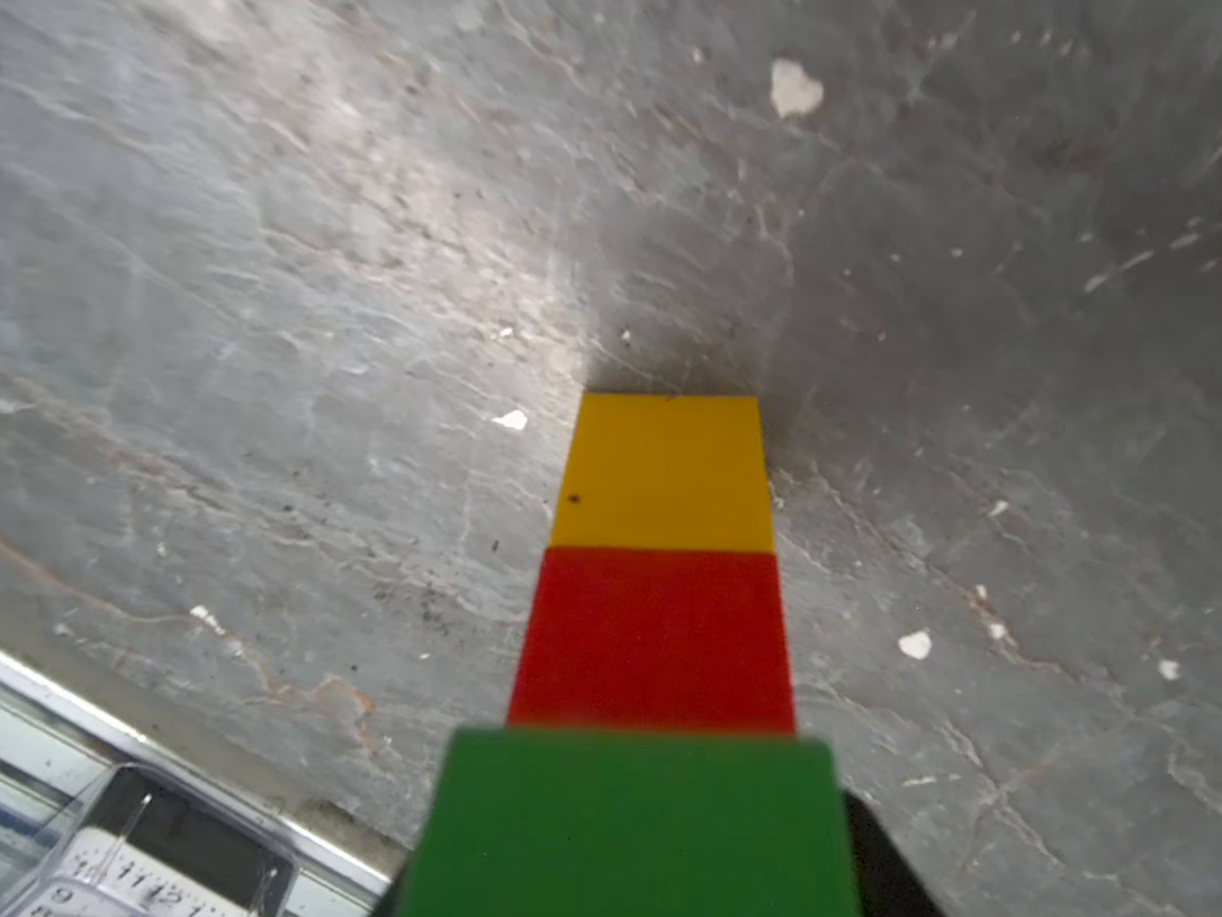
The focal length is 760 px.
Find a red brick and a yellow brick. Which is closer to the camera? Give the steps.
Red brick: pixel (652, 645), depth ≈ 9.3 cm
Yellow brick: pixel (663, 475), depth ≈ 11.7 cm
Compare the depths: 9.3 < 11.7
Answer: red brick
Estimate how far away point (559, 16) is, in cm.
10.7
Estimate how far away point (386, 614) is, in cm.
16.7
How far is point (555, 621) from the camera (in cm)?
9.4
